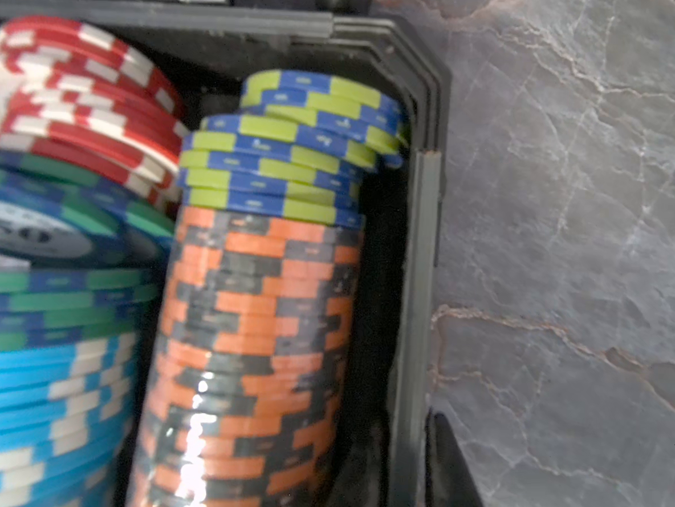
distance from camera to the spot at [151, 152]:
9.2 centimeters
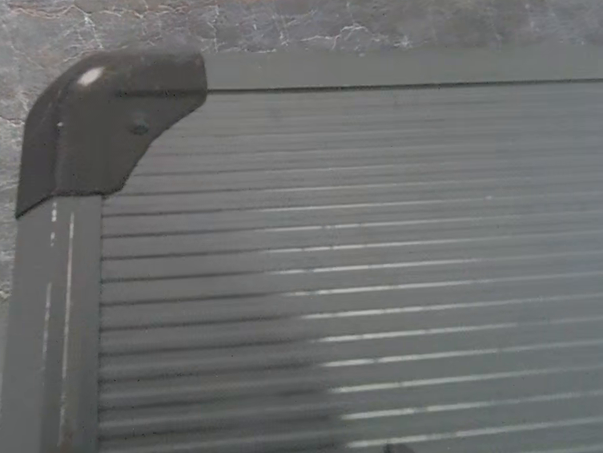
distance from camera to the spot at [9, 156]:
21.8 centimeters
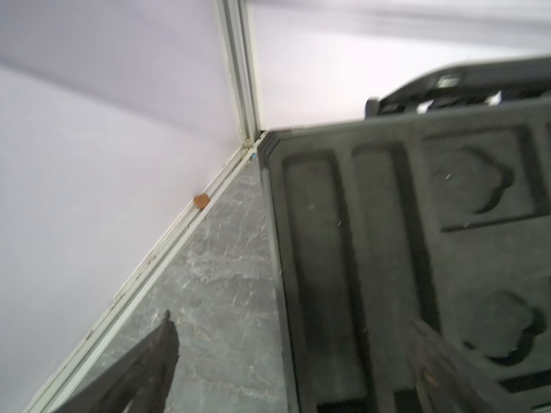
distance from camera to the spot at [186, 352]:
23.4 centimeters
